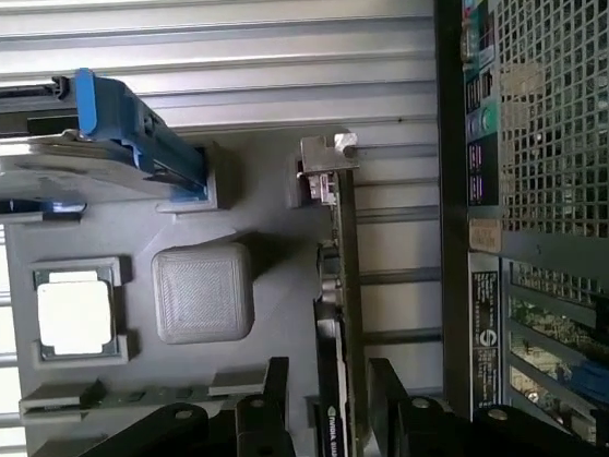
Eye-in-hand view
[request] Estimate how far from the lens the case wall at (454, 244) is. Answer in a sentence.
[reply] The range from the camera to the case wall at (454, 244) is 25.8 cm.
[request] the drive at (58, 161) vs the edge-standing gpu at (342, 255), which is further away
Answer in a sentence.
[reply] In this photo, of the drive at (58, 161) and the edge-standing gpu at (342, 255), the more distant one is the edge-standing gpu.
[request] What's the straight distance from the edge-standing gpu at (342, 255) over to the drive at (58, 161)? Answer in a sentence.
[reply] The 3D distance between the edge-standing gpu at (342, 255) and the drive at (58, 161) comes to 11.3 cm.
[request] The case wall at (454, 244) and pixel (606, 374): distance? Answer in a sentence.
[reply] As the crow flies, the case wall at (454, 244) to pixel (606, 374) is 12.6 cm.
